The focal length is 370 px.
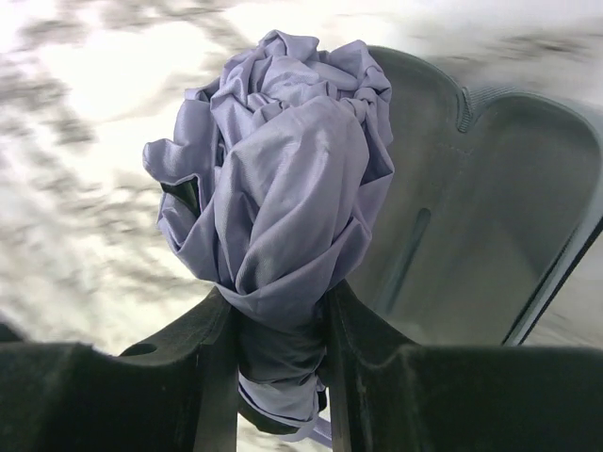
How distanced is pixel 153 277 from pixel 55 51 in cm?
23.1

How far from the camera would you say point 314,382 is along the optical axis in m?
0.137

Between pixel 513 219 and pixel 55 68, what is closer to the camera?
pixel 513 219

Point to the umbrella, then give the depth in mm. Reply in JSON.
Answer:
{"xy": [283, 188], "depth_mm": 96}

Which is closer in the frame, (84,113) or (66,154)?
(84,113)

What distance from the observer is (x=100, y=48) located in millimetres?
309

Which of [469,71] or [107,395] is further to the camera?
[469,71]

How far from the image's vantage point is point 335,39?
20.7 cm

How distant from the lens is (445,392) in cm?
3.1

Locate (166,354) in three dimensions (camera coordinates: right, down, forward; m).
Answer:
(-0.026, 0.024, 0.070)

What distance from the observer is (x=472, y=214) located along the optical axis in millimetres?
189

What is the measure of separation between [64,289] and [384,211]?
456 mm

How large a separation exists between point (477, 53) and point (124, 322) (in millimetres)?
425

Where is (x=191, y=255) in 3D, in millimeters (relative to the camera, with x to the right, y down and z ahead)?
(-33, 8, 108)

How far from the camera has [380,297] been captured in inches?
8.93

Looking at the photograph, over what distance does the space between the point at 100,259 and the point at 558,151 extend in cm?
42.4

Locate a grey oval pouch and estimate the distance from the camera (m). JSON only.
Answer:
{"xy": [472, 217], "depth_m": 0.189}

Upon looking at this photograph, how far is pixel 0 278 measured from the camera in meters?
0.585

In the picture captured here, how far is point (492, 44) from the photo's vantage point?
0.562ft
